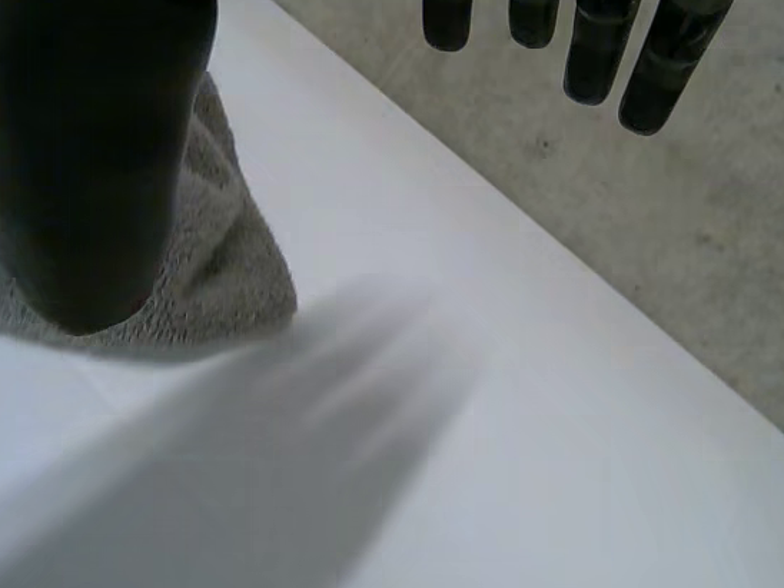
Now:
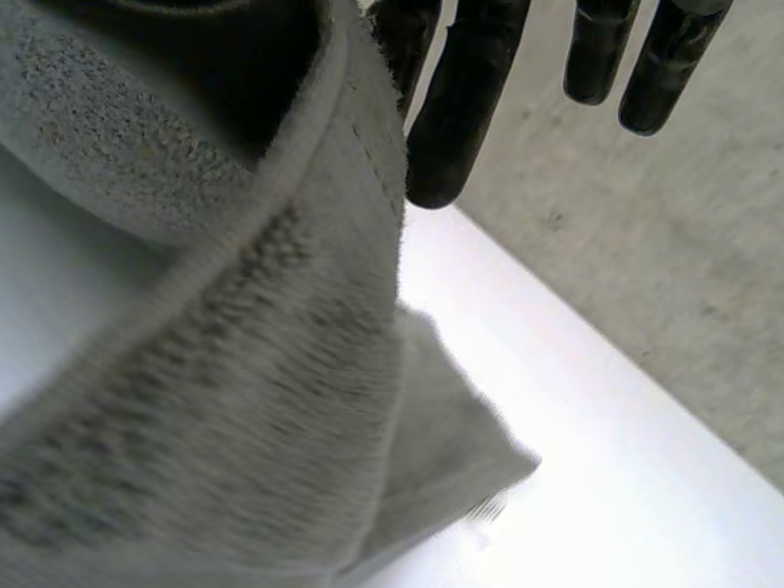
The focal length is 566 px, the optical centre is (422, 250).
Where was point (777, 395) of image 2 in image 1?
[772, 325]
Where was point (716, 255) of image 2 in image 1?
[713, 180]
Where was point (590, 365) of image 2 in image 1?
[583, 298]
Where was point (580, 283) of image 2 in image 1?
[568, 216]
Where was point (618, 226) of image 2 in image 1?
[610, 152]
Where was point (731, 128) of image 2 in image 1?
[734, 40]
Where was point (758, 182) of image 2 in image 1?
[761, 99]
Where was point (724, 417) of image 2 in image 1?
[717, 350]
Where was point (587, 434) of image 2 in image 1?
[589, 366]
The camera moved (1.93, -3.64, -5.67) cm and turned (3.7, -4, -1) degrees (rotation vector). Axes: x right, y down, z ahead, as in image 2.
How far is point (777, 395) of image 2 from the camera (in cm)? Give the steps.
Same point in image 1: (772, 325)
Lens distortion: small
With the camera's turn undone = (772, 325) rotated by (-3.7, 4, 1) degrees = (832, 374)
Disparity in x = 832 - 777 = 55 px
Pixels from centre = 832 - 422 = 410 px
Depth = (focal length * move right - pixels from centre * move ahead) / disparity = (566 * 1.93 - 410 * (-5.67)) / 55 = (1092.38 - (-2324.7)) / 55 = 3417.08 / 55 = 62.1 cm
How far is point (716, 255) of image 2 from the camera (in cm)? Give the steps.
Same point in image 1: (713, 180)
Lens distortion: small
With the camera's turn undone = (713, 180) rotated by (-3.7, 4, 1) degrees = (764, 220)
Disparity in x = 764 - 716 = 48 px
Pixels from centre = 764 - 422 = 342 px
Depth = (focal length * move right - pixels from centre * move ahead) / disparity = (566 * 1.93 - 342 * (-5.67)) / 48 = (1092.38 - (-1939.14)) / 48 = 3031.52 / 48 = 63.2 cm
